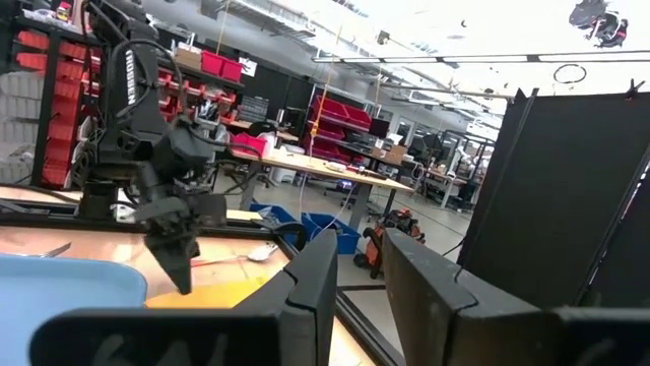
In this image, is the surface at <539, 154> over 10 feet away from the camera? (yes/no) No.
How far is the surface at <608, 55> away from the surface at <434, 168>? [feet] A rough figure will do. 8
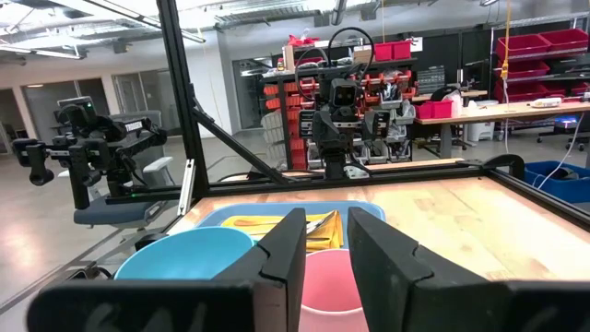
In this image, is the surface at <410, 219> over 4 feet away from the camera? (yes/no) No.
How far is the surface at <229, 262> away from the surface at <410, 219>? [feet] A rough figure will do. 1
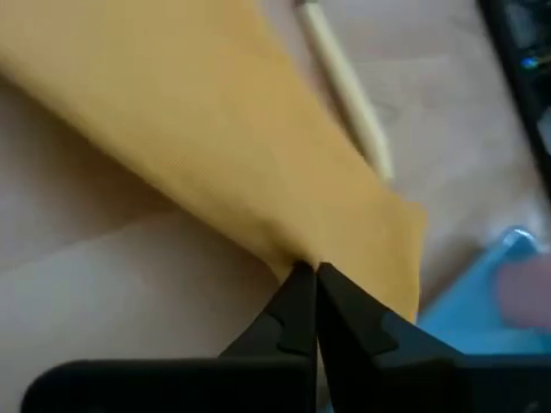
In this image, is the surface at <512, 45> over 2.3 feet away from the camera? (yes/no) No.
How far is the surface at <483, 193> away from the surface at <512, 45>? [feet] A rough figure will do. 1
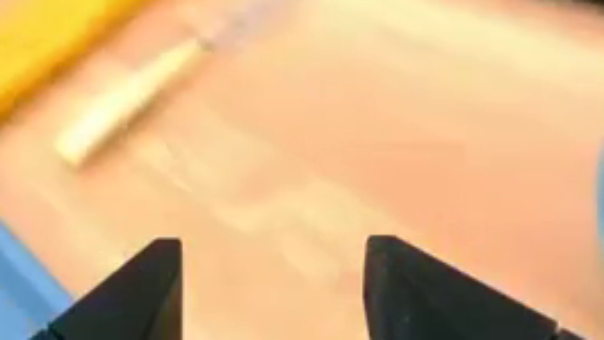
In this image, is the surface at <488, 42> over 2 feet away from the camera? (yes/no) No.
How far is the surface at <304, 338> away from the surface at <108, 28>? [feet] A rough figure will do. 1
